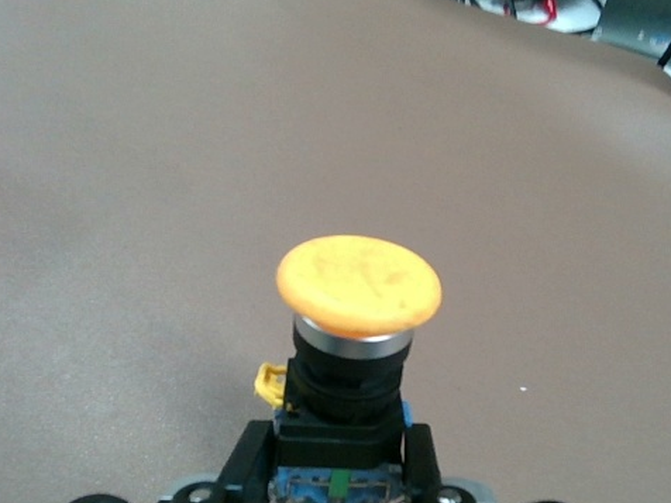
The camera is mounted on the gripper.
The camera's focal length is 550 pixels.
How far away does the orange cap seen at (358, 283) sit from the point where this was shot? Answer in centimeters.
11.7
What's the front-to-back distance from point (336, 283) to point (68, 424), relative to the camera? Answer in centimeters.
9.5
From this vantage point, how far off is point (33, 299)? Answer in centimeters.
25.0
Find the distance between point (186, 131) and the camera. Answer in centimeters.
33.6
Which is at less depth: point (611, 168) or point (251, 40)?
point (611, 168)
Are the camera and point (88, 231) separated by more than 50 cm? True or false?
false
